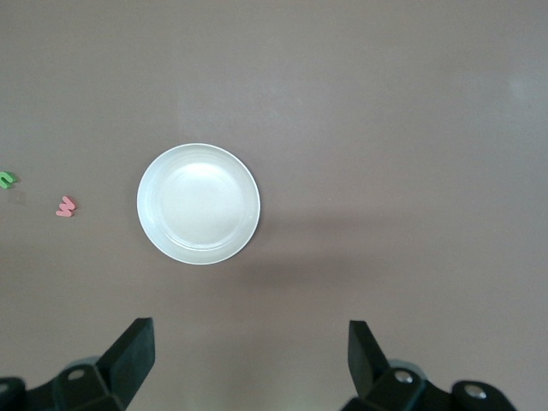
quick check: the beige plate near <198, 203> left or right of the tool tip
left
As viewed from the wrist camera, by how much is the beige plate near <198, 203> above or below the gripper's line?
up by 0.020 m
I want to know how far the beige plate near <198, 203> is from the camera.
0.555 m
